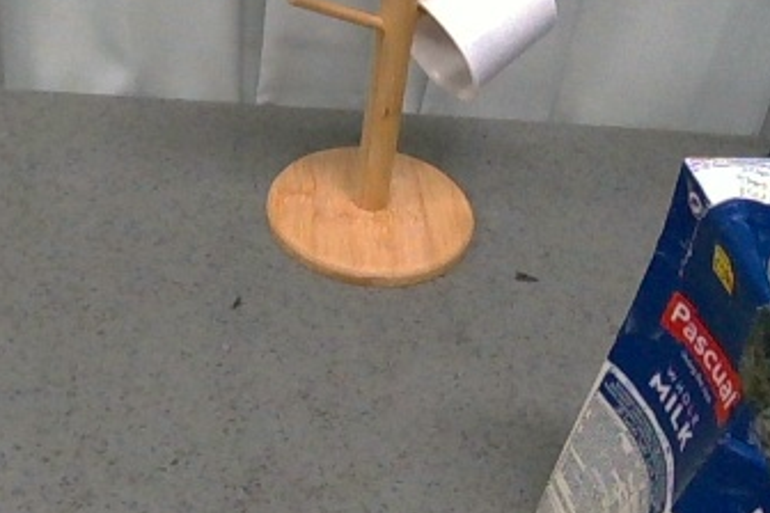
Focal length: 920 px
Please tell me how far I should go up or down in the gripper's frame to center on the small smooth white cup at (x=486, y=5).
Down by 0.106 m.
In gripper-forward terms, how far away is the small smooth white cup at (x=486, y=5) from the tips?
About 0.394 m.
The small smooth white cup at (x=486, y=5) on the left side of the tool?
No.
